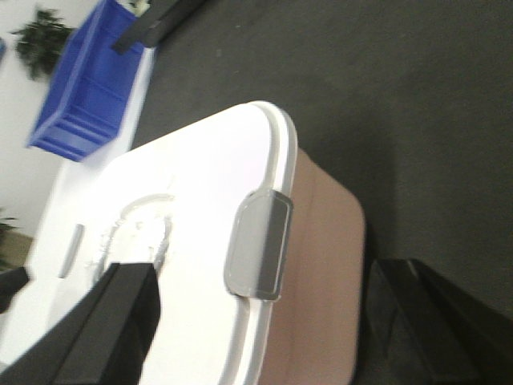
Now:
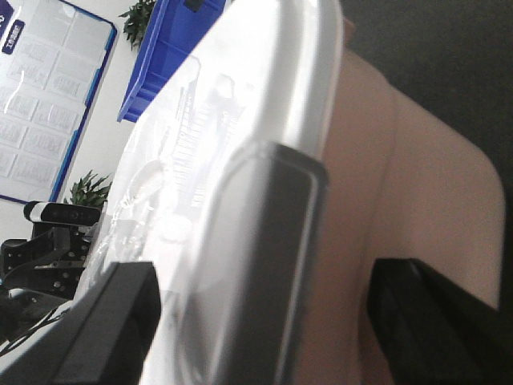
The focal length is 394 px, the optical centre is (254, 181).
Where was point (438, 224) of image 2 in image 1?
[318, 231]
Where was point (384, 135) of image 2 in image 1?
[296, 190]
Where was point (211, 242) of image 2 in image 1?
[234, 231]
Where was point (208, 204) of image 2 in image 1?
[225, 217]
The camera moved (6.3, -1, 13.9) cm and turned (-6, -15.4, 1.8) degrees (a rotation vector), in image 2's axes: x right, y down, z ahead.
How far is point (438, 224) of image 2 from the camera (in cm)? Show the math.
Match in image 1: (318, 231)
Lens distortion: small
Without the rotation = (318, 231) rotated by (6, 15.4, -1.8) degrees = (435, 188)
Shift in y = 188 - 224 = -36 px
Pixels from centre = 188 - 181 = 7 px
Depth = (focal length * move down - pixels from centre * move ahead) / shift = (394 * (-1) - 7 * 13.9) / (-36) = (-394 - 97.3) / (-36) = -491.3 / (-36) = 13.6 cm
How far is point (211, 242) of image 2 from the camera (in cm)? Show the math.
Match in image 1: (234, 231)
Lens distortion: small
Without the rotation = (234, 231) rotated by (6, 15.4, -1.8) degrees = (342, 189)
Shift in x = 342 - 211 = 131 px
Pixels from centre = 342 - 254 = 88 px
Depth = (focal length * move right - pixels from centre * move ahead) / shift = (394 * 6.3 - 88 * 13.9) / 131 = (2482.2 - 1223.2) / 131 = 1259 / 131 = 9.6 cm
